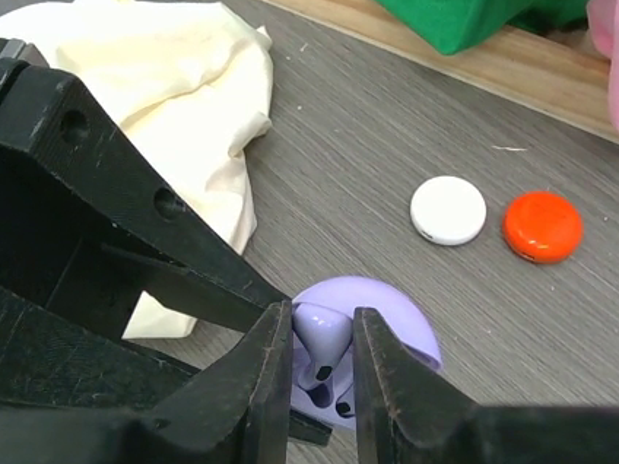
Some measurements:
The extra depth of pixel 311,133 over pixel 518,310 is 8 centimetres.
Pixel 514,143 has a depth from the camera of 42 centimetres.
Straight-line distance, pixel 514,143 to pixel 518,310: 13 centimetres.
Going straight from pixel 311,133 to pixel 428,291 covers 15 centimetres.
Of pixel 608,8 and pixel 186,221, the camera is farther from pixel 608,8.
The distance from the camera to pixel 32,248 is 14 centimetres.
